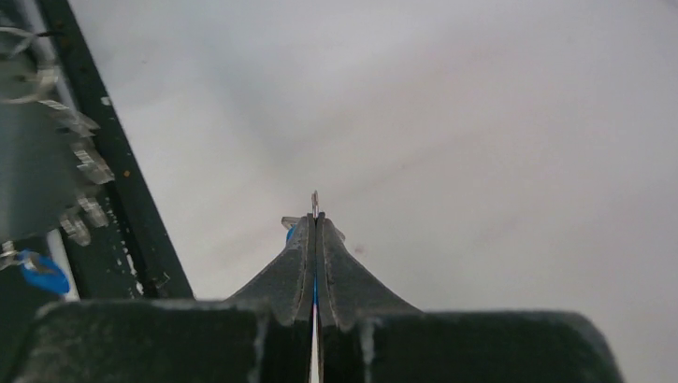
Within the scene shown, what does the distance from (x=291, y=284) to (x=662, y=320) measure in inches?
15.98

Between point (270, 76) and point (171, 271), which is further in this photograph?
point (270, 76)

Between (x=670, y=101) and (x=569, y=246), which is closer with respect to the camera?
(x=569, y=246)

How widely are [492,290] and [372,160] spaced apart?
0.534ft

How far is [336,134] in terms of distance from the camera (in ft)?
1.389

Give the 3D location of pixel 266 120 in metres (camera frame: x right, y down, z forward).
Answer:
(-0.078, -0.075, 0.425)

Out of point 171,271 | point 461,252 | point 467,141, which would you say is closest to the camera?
point 171,271

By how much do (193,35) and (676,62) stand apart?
594 millimetres

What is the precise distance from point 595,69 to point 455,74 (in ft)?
0.569

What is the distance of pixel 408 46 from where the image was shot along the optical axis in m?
0.490

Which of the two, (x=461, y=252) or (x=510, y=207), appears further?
(x=510, y=207)

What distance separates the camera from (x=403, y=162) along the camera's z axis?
0.414 m

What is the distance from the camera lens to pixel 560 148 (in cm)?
43.5

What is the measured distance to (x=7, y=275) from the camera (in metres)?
0.327

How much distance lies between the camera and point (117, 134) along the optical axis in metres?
0.411

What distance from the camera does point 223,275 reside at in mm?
349

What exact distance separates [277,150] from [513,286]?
254 mm

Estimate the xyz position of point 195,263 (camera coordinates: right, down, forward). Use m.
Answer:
(-0.127, 0.064, 0.352)

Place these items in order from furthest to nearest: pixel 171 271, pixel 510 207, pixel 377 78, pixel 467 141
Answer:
pixel 377 78, pixel 467 141, pixel 510 207, pixel 171 271

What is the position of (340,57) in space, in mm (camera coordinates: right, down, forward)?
(2, -159, 474)

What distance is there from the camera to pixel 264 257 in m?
0.359

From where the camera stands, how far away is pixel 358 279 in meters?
0.089

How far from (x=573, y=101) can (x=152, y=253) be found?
1.560 feet
